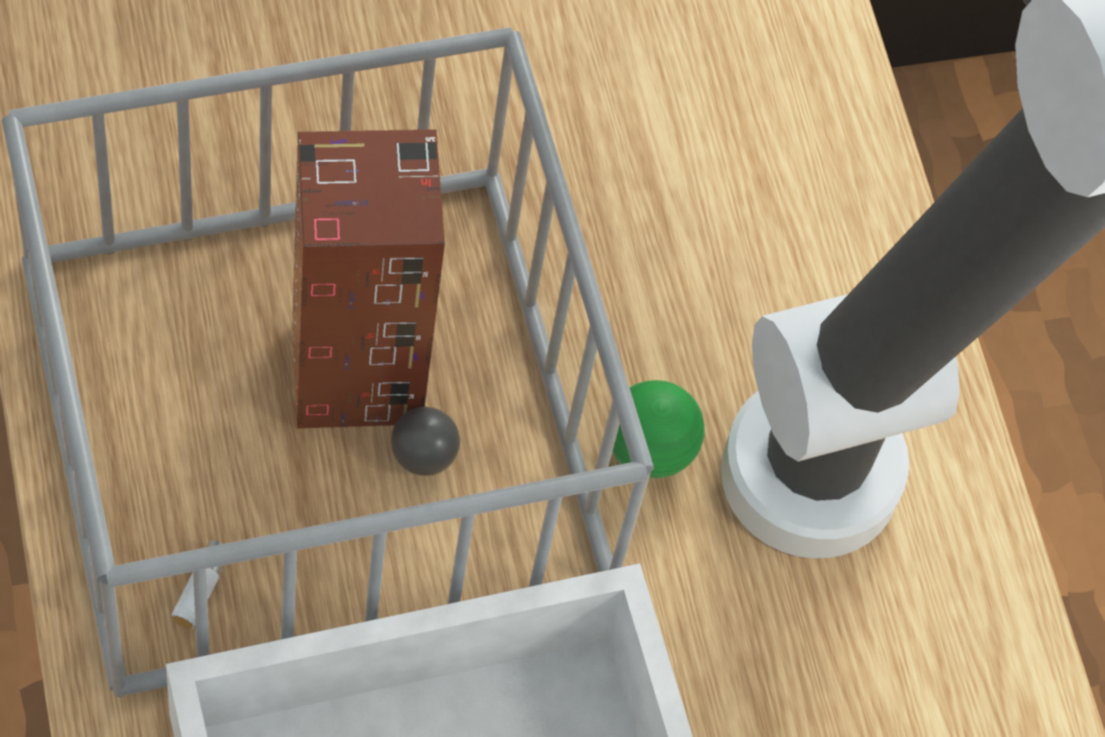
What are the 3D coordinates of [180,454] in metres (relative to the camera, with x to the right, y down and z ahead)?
(-0.213, 0.049, 1.607)

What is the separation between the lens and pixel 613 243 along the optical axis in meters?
1.699

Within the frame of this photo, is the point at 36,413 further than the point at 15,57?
No

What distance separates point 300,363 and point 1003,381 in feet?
4.204

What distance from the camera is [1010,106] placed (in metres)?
2.845

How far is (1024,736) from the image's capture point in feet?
5.172

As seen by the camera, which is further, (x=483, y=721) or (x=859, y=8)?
(x=859, y=8)

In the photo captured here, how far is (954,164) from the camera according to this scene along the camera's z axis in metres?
2.806

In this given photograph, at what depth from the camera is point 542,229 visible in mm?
1581

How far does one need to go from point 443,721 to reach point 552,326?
0.232 metres

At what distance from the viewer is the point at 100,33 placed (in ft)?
5.689

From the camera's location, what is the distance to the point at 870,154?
1.747 m

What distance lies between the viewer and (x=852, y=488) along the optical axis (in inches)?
62.60

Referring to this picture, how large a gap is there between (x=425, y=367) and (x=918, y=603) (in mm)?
315

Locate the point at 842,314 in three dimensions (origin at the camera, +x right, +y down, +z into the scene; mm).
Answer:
(148, -28, 1430)

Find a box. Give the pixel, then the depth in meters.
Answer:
(365, 274), 1.466 meters

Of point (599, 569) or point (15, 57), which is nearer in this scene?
point (599, 569)

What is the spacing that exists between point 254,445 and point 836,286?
367 mm
